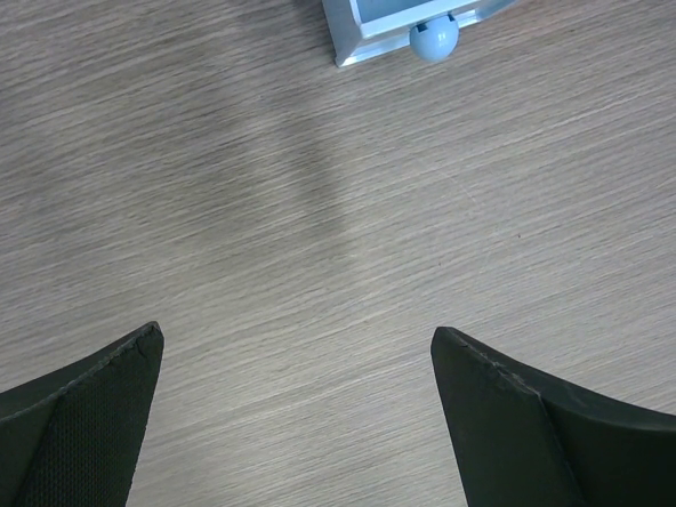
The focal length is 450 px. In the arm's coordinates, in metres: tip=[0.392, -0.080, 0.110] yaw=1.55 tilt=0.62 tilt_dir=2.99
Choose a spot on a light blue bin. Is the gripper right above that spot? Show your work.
Light blue bin: at (368, 27)
Going straight down, the gripper lands at: (286, 265)
Error right in the picture ≈ 0.023 m
Error up in the picture ≈ 0.095 m
Picture right, in the arm's axes = (cos(yaw), sin(yaw)) = (cos(1.55), sin(1.55)) = (0.021, 1.000)
Picture up, in the arm's axes = (-sin(yaw), cos(yaw)) = (-1.000, 0.021)
Move = error right × picture right + error up × picture up = 0.023 × (0.021, 1.000) + 0.095 × (-1.000, 0.021) = (-0.095, 0.025) m
Goal = tip + move = (0.392, -0.080) + (-0.095, 0.025) = (0.297, -0.055) m
Distance to move = √((-0.095)² + 0.025²) = 0.098 m
Lined up (within 0.02 m)? 0.098 ≥ 0.02, so no
